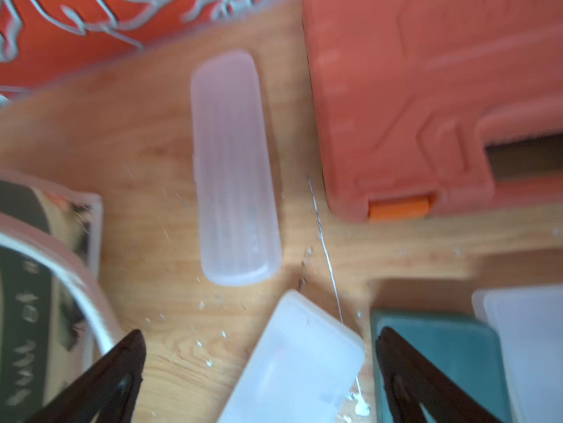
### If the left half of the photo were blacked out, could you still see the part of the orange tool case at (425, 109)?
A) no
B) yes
B

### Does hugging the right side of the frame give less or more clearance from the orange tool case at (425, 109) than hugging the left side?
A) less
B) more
A

